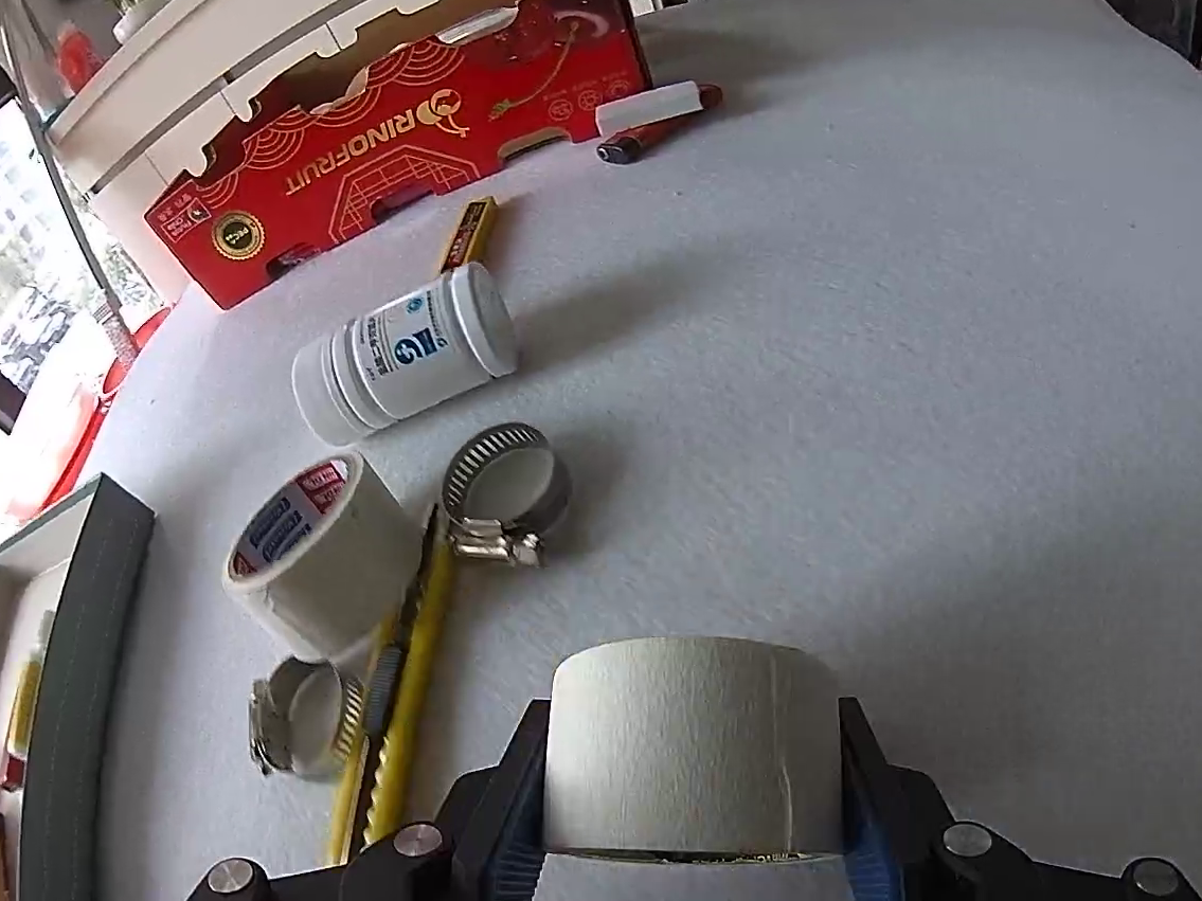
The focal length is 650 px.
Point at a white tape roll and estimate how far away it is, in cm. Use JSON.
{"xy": [678, 742], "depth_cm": 8.3}
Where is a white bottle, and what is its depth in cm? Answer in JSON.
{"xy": [436, 341], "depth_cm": 17.3}
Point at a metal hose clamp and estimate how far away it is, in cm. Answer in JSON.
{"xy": [507, 537], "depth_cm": 15.6}
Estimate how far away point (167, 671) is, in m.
0.179
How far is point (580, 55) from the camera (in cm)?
23.9
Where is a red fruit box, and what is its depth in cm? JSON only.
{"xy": [436, 93], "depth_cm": 23.8}
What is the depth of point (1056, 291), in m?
0.171
